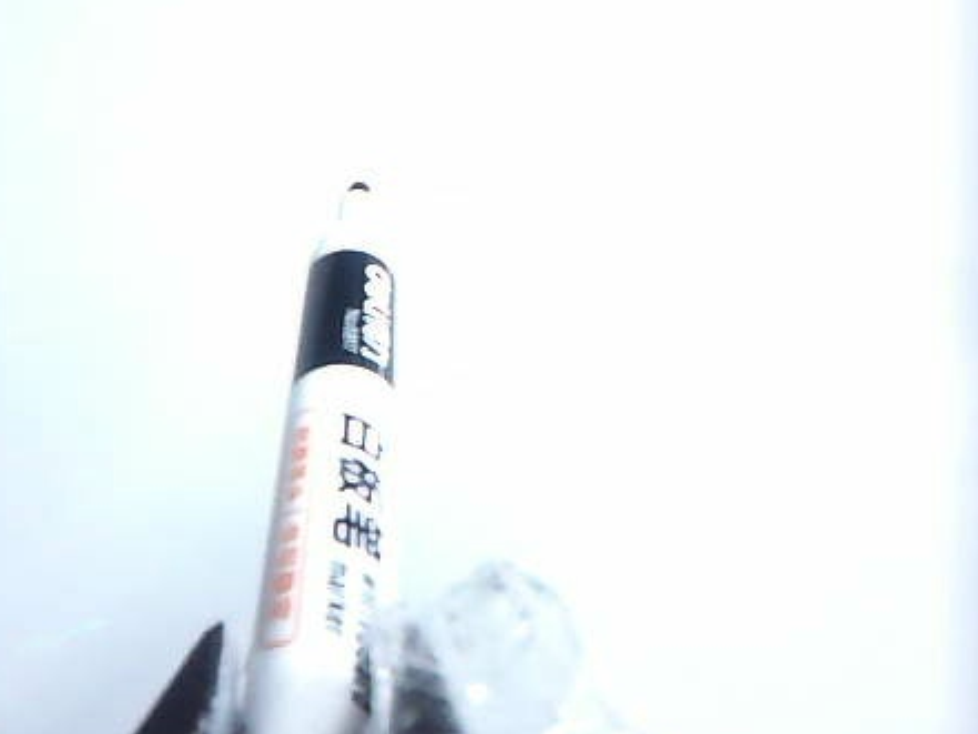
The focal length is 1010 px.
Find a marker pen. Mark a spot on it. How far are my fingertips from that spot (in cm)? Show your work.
Where the fingertips would meet: pixel (316, 646), depth: about 9.6 cm
Marker pen: pixel (332, 543), depth: about 11.1 cm
Ahead = object depth - fingertip depth = 11.1 - 9.6 = 1.5 cm
Right of the fingertips: about 0.0 cm
Down from the fingertips: about -0.5 cm
Straight-line distance = sqrt(ahead^2 + right^2 + down^2) = sqrt(1.5^2 + 0.0^2 + (-0.5)^2) = 1.6 cm
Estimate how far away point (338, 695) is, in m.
0.094
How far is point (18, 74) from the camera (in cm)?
34.6
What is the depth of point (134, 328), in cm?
32.1
